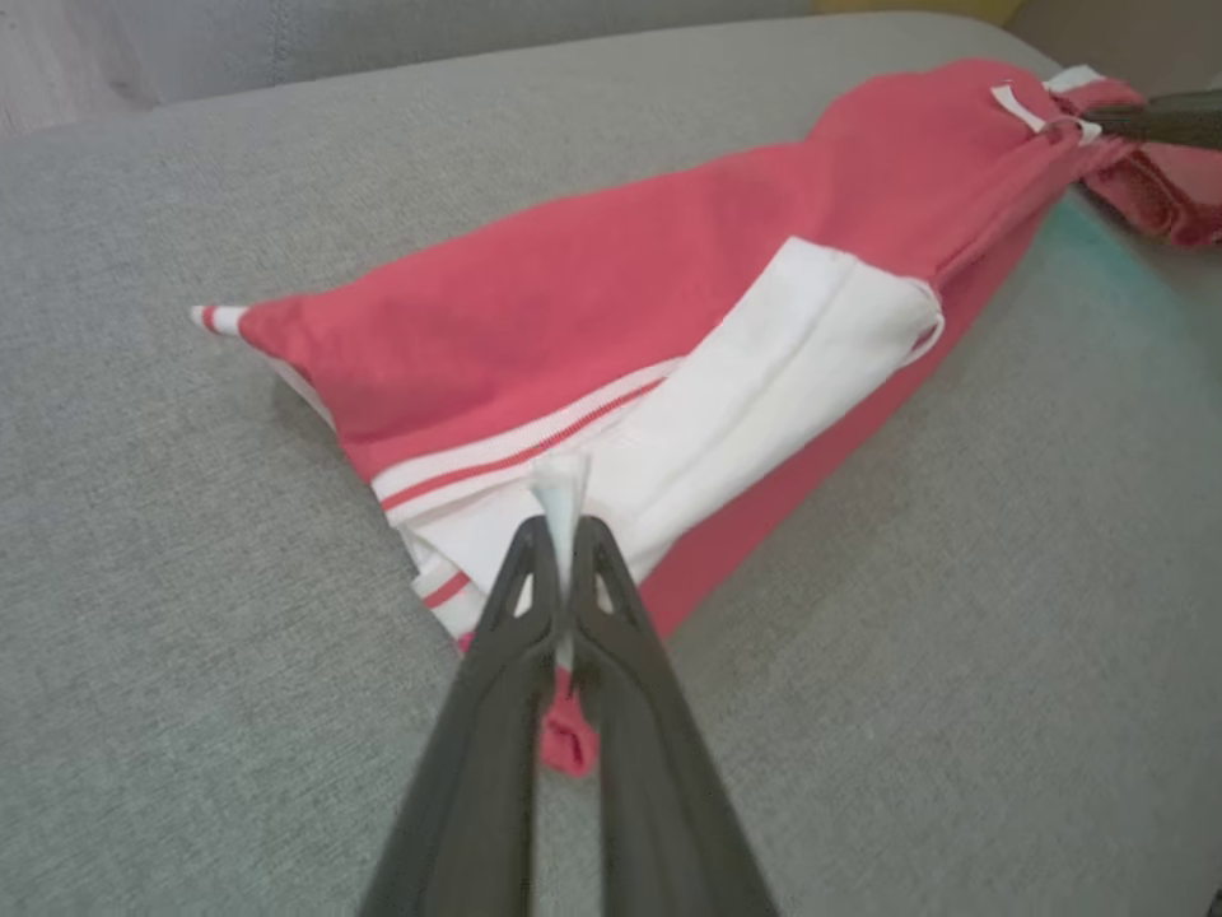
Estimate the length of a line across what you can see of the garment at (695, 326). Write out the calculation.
Physical size ≈ 12.2 cm
Edge pixels: (646, 181), (767, 534)
Size in pixels = √((767 − 646)² + (534 − 181)²) = 373 px
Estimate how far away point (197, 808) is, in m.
0.137
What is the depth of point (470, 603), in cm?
15.0
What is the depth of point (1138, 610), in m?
0.233
